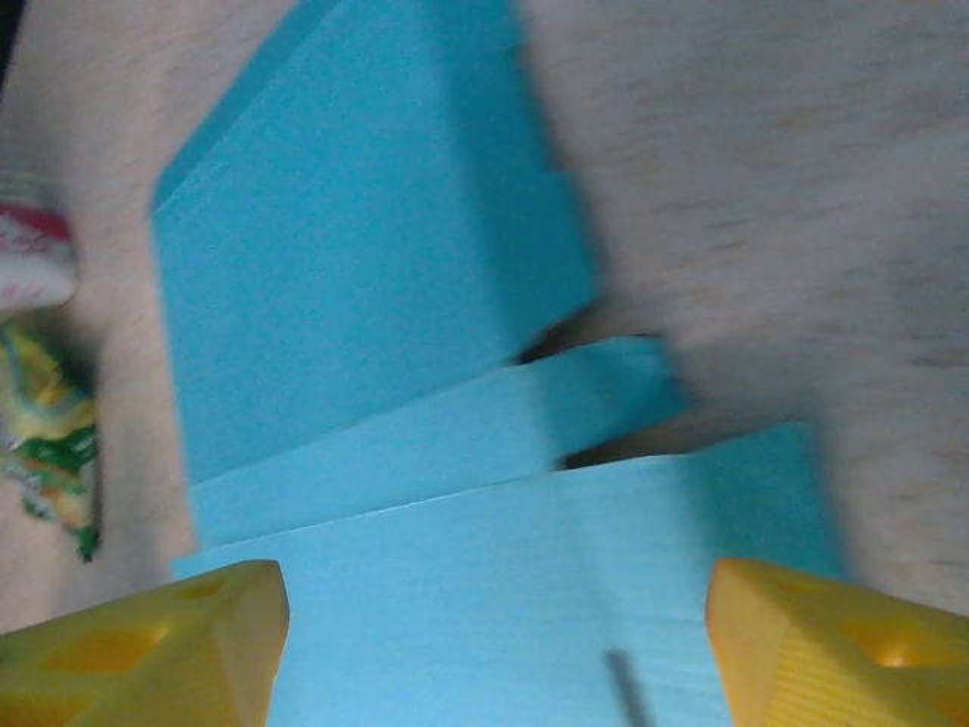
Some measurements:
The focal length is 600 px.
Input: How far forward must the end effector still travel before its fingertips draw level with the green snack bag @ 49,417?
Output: Approximately 0.227 metres.
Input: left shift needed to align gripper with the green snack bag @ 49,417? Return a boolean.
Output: True
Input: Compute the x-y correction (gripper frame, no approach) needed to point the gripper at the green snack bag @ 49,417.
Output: Left: 0.260 metres and down: 0.105 metres.
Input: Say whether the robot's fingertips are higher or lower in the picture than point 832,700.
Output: Higher.
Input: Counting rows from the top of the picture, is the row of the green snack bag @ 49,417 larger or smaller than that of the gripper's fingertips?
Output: Smaller.
